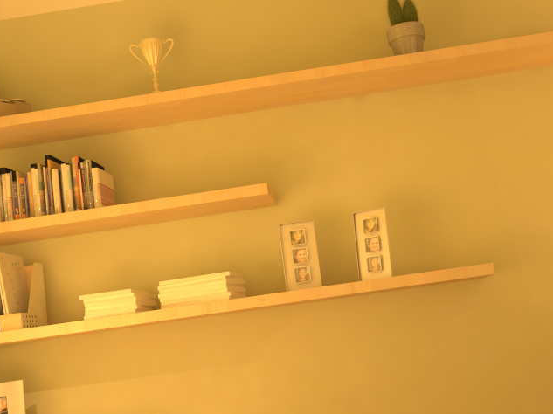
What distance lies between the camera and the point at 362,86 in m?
3.01

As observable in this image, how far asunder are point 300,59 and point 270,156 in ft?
1.38

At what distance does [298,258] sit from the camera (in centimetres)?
290

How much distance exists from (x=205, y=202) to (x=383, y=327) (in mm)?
842

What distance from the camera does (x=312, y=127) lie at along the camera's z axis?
123 inches

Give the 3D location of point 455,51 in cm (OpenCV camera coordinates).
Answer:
(66, -57, 281)

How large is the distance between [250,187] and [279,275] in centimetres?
43

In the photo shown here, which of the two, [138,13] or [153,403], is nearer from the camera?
[153,403]

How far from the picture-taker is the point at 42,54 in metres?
3.32

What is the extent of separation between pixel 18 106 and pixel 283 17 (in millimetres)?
1127

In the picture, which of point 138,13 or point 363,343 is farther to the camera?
point 138,13

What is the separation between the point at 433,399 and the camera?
115 inches

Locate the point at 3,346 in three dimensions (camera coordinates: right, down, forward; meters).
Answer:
(-1.09, 0.56, 3.15)

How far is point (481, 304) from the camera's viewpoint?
2960 millimetres

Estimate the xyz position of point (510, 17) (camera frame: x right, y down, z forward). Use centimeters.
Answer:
(95, -77, 311)

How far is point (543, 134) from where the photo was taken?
3.03 meters

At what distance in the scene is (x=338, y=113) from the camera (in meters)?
3.13

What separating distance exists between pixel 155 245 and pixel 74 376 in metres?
0.60

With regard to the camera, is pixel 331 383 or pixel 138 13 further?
pixel 138 13

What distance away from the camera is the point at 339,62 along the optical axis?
125 inches

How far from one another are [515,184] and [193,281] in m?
1.31
